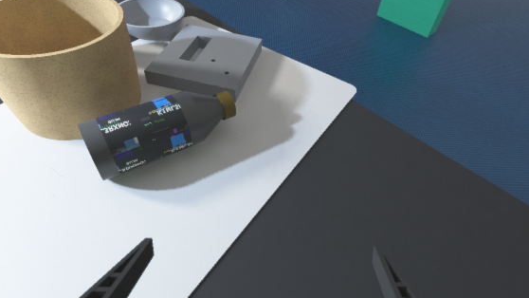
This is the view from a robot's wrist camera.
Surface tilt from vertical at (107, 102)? roughly 3°
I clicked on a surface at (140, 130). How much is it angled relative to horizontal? roughly 38°
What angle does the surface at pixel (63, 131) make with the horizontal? roughly 85°
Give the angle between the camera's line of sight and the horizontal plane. roughly 48°
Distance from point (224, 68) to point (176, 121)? roughly 13.9 centimetres
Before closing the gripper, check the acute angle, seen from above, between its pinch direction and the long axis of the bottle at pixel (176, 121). roughly 37°
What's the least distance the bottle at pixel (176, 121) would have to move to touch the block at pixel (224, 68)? roughly 2.7 centimetres
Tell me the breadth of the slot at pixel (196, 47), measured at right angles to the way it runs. roughly 2.2 centimetres
